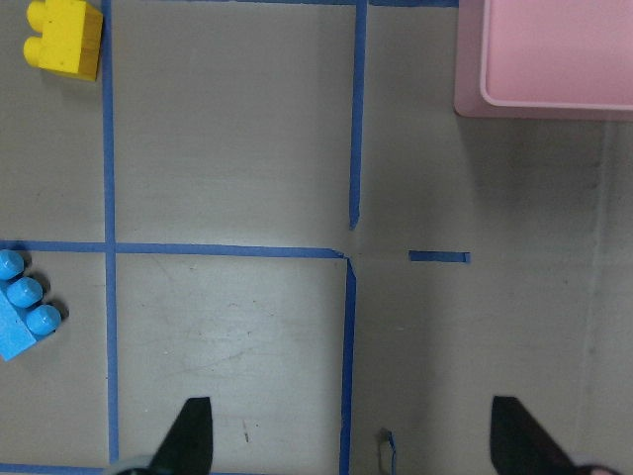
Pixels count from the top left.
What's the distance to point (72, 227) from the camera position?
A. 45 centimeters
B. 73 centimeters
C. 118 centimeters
A
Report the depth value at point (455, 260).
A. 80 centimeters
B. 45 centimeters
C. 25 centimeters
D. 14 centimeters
B
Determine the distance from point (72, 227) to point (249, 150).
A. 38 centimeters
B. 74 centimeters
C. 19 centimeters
C
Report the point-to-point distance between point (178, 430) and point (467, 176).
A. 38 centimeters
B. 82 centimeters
A
